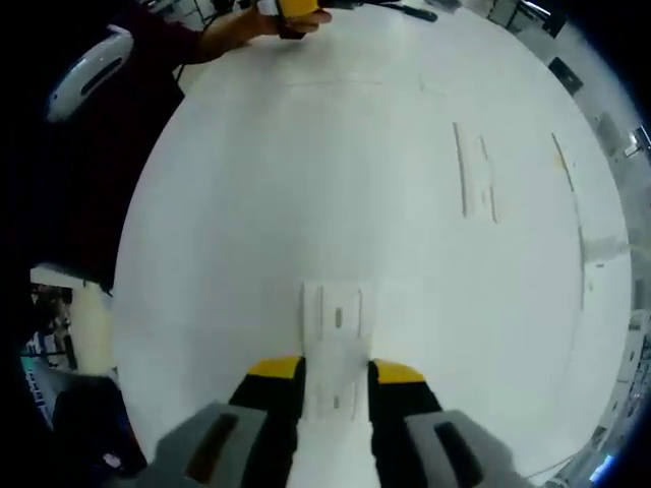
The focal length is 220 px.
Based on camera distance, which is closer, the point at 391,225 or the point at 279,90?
the point at 391,225

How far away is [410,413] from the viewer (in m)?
0.06

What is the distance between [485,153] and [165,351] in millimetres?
345

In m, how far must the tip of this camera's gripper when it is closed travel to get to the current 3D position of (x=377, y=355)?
0.02

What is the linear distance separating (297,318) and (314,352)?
0.03m

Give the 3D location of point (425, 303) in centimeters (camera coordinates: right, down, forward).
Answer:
(6.1, 2.9, 13.1)

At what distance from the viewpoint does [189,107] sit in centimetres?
17.3

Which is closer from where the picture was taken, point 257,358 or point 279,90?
point 257,358

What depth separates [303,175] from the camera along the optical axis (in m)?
0.15

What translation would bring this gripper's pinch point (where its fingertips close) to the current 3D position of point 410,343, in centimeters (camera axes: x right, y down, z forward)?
(4.0, 0.0, 0.1)

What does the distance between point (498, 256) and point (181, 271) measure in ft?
0.83

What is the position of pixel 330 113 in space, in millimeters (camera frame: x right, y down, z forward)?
(-3, -129, 156)

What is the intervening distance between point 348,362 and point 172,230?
6.95 inches

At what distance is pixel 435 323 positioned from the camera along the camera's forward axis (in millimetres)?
129

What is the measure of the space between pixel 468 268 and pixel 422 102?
165mm

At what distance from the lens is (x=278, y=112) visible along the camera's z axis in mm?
160

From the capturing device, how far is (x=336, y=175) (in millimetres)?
146

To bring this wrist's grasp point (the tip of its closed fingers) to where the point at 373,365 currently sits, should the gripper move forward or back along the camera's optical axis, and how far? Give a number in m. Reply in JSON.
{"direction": "back", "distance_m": 0.023}

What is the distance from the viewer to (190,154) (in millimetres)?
159

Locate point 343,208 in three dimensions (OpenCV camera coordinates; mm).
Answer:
(7, -35, 143)

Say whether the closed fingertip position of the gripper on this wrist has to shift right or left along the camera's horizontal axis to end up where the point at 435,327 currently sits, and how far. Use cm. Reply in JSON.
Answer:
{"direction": "right", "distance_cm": 5.8}

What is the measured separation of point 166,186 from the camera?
15.6 cm

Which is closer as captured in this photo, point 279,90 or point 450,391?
point 450,391

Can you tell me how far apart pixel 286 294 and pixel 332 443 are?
0.12m

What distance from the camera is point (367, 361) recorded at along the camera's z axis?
12.0 centimetres
